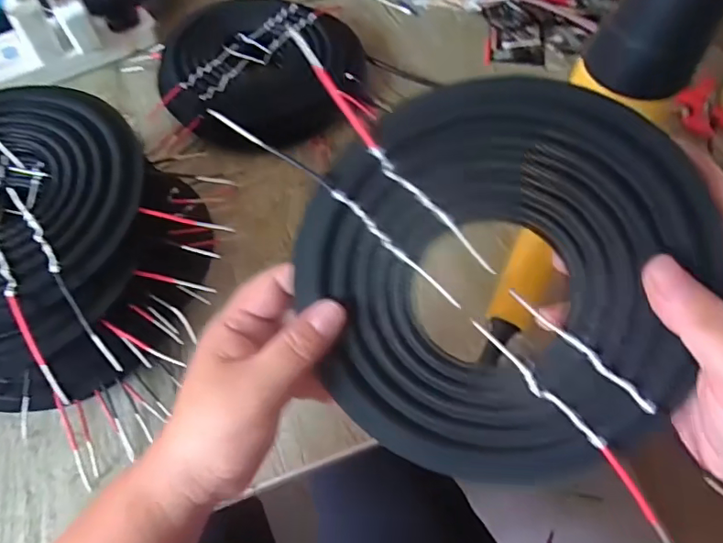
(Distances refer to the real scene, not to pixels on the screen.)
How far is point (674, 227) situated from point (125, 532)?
0.261 m

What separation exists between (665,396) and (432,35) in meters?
0.485

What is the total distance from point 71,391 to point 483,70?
500 millimetres

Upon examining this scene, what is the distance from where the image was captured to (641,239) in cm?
21.9

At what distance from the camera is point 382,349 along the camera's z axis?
25.1 centimetres

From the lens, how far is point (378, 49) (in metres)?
0.564

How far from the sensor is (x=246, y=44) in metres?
0.516

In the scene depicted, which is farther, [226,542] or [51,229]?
[226,542]

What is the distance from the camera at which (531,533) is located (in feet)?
3.185

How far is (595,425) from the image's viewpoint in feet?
0.781

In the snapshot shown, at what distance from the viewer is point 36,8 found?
1.537ft

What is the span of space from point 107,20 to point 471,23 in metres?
0.402

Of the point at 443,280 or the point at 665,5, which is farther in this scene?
the point at 443,280

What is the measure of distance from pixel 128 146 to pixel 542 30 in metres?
0.487

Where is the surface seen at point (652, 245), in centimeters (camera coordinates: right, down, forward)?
(11.8, -1.1, 21.8)

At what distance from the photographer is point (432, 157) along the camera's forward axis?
229mm

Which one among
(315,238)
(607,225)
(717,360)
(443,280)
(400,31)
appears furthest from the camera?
(400,31)

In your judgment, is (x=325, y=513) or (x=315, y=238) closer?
(x=315, y=238)

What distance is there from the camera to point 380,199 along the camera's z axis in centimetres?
23.6

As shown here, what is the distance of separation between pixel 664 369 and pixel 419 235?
116 millimetres

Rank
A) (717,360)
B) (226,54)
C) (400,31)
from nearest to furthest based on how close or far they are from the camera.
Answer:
(717,360) < (226,54) < (400,31)

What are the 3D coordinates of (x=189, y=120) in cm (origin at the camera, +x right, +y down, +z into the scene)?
(-16.5, -14.4, 48.1)

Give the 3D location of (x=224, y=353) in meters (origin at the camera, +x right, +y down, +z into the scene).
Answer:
(-0.066, 0.039, 0.244)
